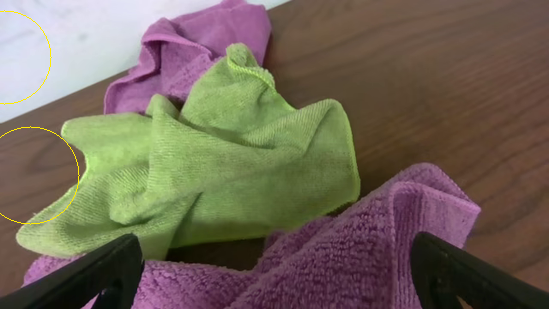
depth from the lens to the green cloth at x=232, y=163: 182 millimeters
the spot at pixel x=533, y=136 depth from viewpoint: 190 millimeters
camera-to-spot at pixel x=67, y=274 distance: 66 millimeters
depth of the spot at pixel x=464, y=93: 219 millimeters
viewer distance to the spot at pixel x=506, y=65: 224 millimeters
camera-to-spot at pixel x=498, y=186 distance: 178 millimeters
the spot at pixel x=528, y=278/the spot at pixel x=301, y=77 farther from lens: The spot at pixel x=301, y=77
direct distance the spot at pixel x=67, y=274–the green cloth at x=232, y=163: 120 millimeters
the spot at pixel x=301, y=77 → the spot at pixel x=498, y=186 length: 174 millimeters
